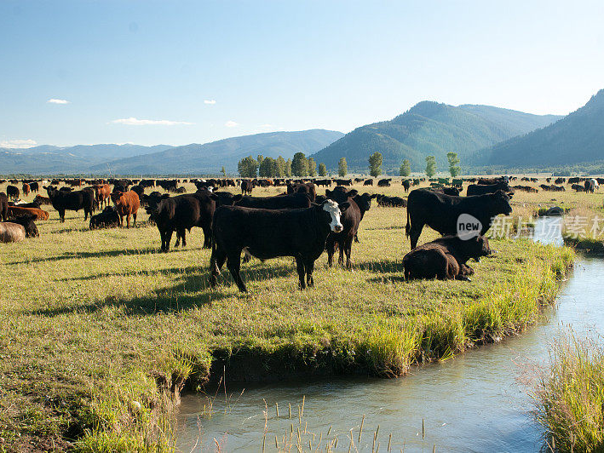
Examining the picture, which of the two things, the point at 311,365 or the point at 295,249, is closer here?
the point at 311,365

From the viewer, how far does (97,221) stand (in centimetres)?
2081

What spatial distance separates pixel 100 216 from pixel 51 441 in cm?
1763

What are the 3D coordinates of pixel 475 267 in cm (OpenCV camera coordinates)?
(483, 115, 1263)

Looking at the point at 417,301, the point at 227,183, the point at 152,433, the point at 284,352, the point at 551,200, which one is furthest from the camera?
the point at 227,183

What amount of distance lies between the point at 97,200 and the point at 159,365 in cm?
2547

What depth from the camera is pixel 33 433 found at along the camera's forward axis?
16.4 feet

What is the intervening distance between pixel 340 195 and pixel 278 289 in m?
5.81

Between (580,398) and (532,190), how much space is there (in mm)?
48817

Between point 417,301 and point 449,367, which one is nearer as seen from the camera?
point 449,367

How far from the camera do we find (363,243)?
53.9ft

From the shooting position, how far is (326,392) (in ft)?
21.7

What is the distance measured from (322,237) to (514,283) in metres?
4.72

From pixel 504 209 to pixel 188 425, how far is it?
11339mm

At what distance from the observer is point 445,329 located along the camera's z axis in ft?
26.4

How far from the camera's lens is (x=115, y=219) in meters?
21.2

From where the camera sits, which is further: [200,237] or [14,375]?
[200,237]

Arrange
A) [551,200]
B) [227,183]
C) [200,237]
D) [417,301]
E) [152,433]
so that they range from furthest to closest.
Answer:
[227,183] → [551,200] → [200,237] → [417,301] → [152,433]

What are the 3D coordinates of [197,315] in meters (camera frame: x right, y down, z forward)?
(-1.89, 1.60, 8.22)

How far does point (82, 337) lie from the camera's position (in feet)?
23.4

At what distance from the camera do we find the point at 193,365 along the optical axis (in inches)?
264

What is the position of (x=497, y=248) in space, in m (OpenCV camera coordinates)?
(6.71, 0.75, 15.63)

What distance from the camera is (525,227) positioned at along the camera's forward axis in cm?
2180
